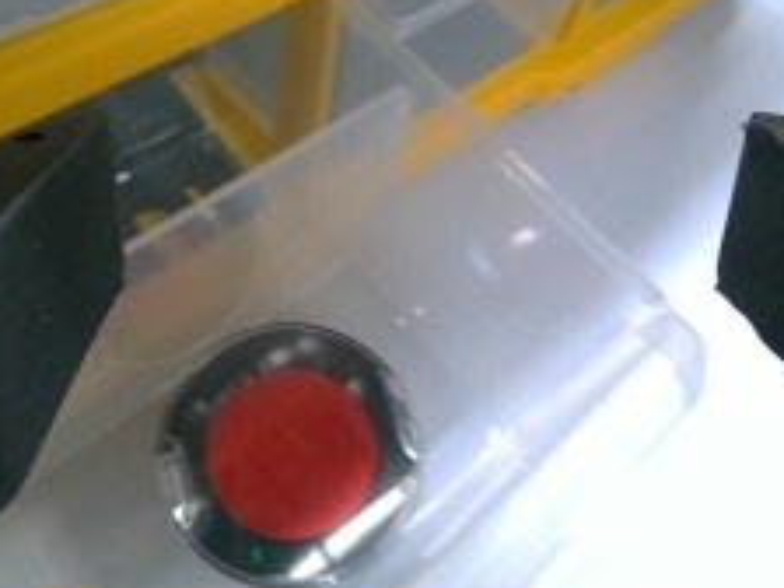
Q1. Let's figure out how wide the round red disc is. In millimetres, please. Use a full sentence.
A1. The round red disc has a width of 38 mm.

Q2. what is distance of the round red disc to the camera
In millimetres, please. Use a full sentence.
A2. The camera's distance to the round red disc comes out to 173 mm.

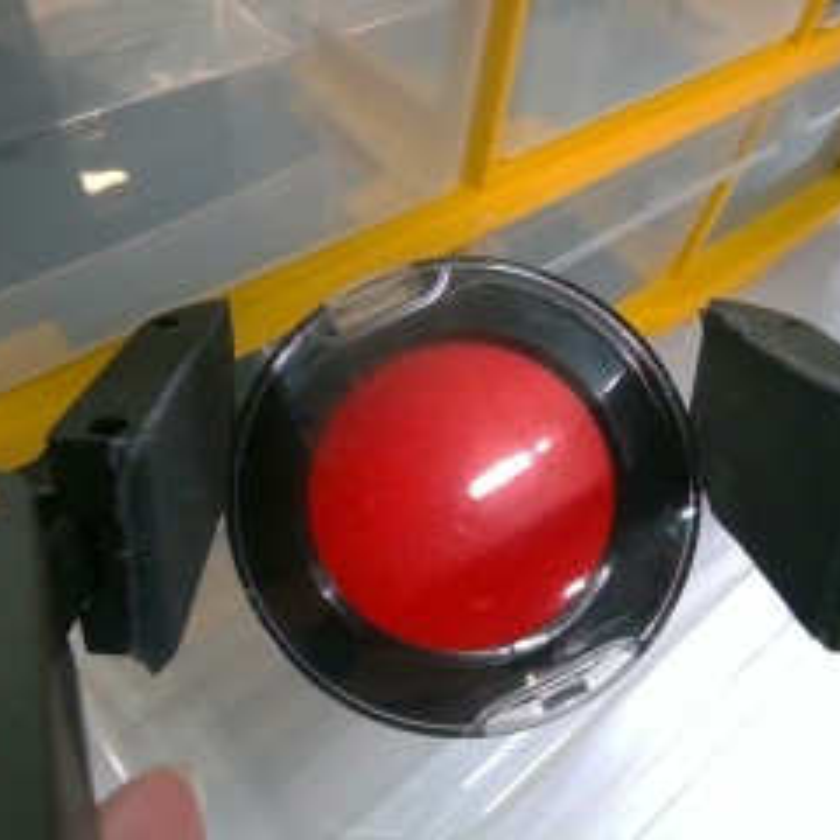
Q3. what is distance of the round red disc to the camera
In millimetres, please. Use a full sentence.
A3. The camera's distance to the round red disc comes out to 88 mm.

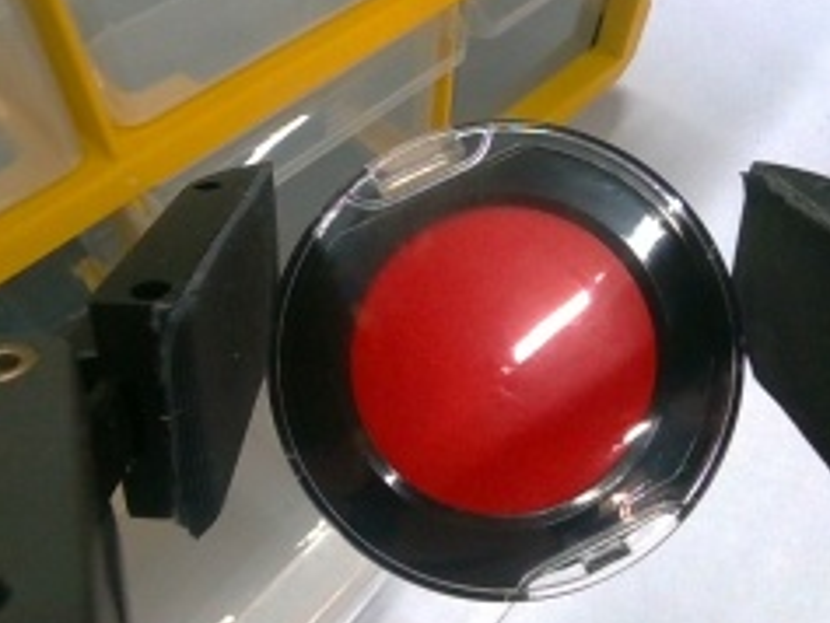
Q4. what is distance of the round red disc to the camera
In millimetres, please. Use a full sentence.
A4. The camera's distance to the round red disc comes out to 88 mm.

